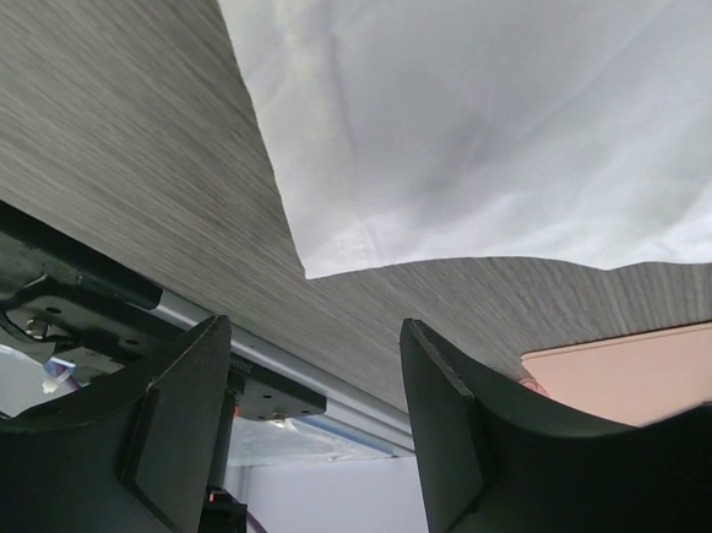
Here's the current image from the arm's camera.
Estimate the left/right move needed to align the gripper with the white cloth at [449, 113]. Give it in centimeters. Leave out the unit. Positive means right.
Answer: 3.2
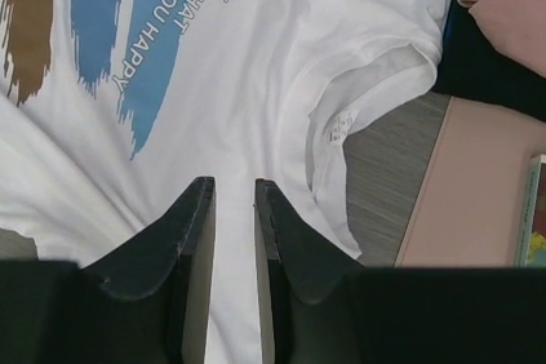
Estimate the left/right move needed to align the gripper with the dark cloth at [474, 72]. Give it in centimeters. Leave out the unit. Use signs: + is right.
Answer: 16.7
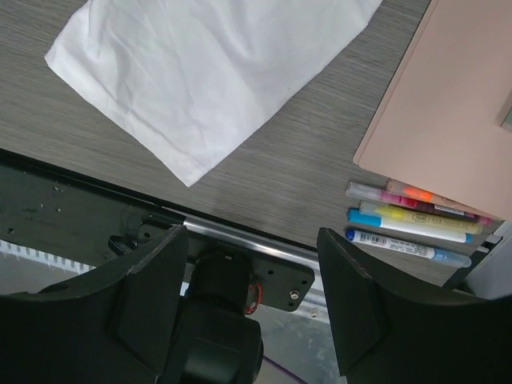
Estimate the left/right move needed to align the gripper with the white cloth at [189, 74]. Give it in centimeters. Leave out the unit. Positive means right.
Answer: -5.2
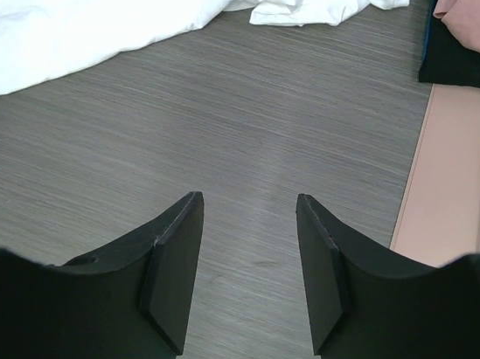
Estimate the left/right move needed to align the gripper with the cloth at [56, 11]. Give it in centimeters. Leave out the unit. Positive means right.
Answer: -22.7
